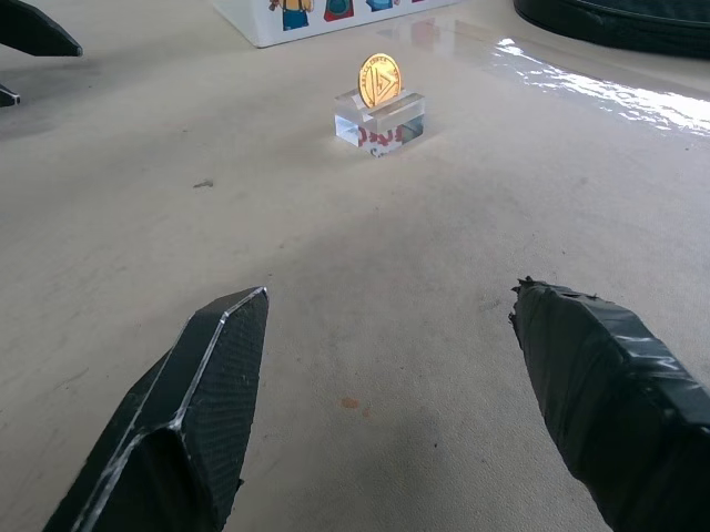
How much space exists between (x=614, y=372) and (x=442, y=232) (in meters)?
0.103

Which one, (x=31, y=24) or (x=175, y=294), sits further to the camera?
(x=31, y=24)

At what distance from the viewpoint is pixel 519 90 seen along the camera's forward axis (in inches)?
9.81

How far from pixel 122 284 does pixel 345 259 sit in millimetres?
77

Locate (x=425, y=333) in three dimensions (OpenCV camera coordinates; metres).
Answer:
(0.024, 0.020, 0.131)

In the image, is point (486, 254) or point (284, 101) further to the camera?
point (284, 101)

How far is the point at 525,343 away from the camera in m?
0.096

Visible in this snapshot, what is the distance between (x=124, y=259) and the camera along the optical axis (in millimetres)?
159

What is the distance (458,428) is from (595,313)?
4.9 centimetres

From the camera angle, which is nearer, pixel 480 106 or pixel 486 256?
pixel 486 256

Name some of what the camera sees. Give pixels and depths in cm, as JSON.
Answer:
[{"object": "gold coin", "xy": [379, 80], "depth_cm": 19.3}]

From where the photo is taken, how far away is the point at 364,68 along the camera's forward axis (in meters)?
0.186

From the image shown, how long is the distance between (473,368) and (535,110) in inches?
6.68

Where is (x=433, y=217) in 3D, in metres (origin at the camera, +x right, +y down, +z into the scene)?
(0.034, -0.019, 0.172)

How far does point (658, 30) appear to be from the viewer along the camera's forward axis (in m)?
0.271

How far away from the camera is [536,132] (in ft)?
0.707

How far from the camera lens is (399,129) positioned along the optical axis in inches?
8.01

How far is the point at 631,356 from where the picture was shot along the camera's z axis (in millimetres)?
65
